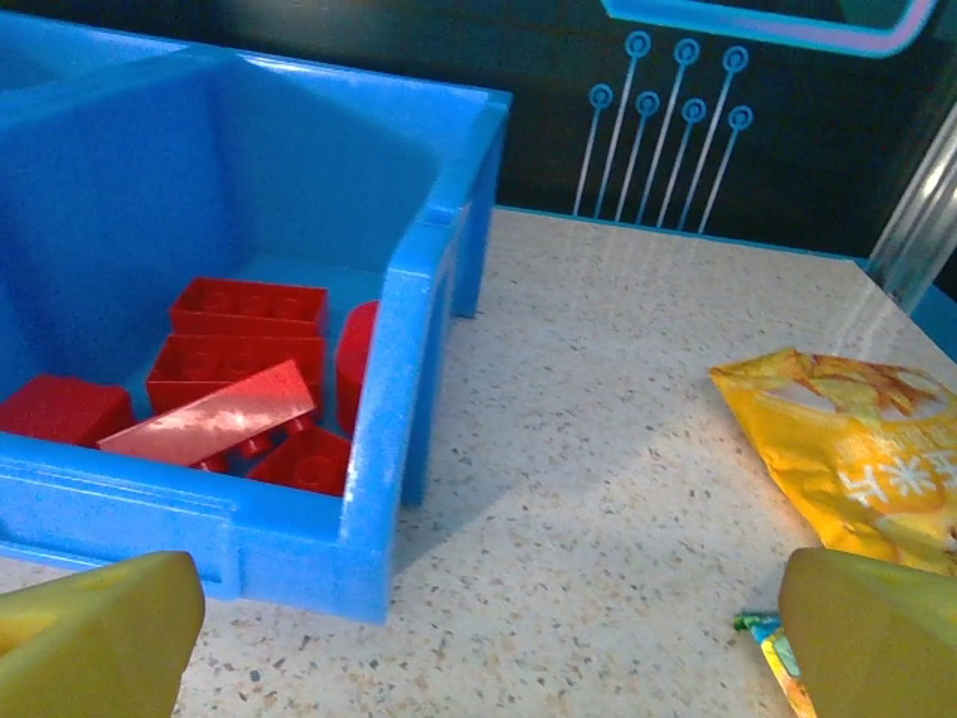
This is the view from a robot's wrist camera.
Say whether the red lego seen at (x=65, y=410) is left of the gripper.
yes
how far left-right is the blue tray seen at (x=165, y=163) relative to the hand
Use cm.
left 13.9cm
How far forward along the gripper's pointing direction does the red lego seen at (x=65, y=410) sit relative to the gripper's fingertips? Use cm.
9.3cm
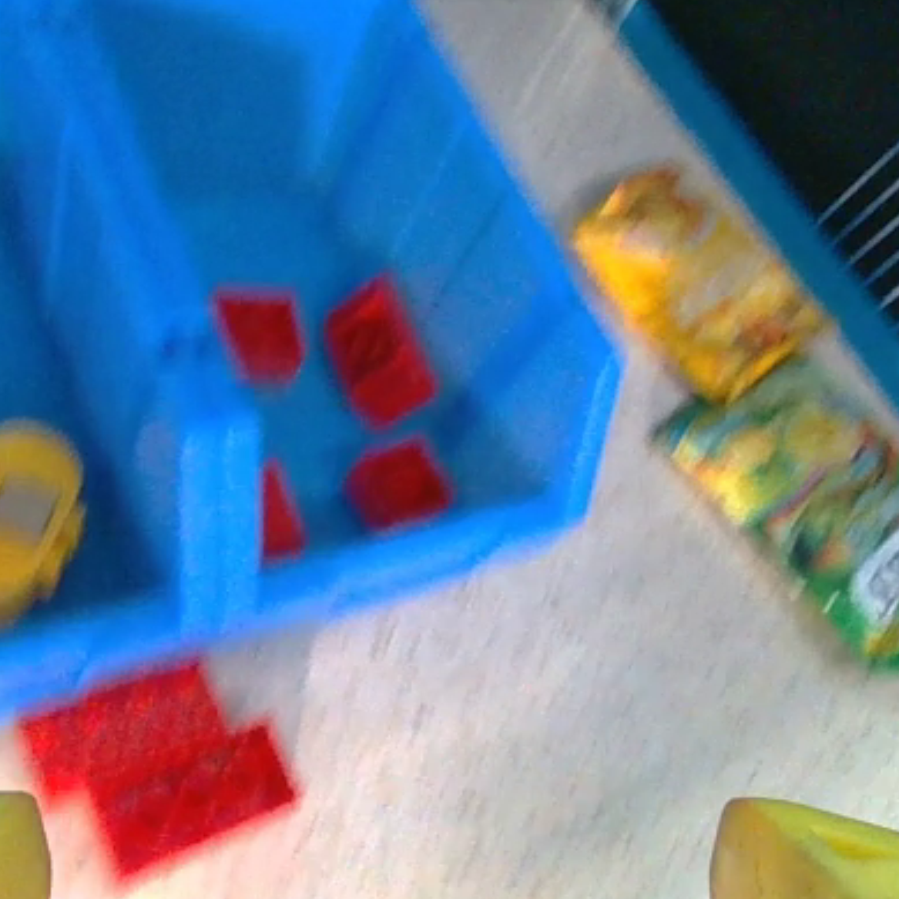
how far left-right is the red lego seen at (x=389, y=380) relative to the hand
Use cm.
right 0.3cm
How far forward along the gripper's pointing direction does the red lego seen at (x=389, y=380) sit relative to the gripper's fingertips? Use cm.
30.6cm
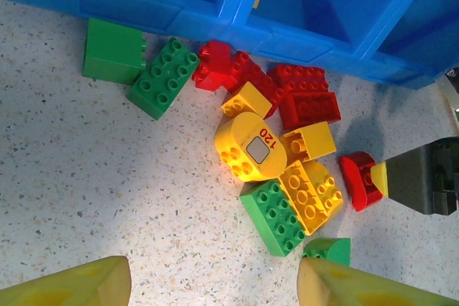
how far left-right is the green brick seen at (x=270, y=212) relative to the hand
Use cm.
right 4.9cm
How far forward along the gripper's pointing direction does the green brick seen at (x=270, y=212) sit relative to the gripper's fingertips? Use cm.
14.7cm
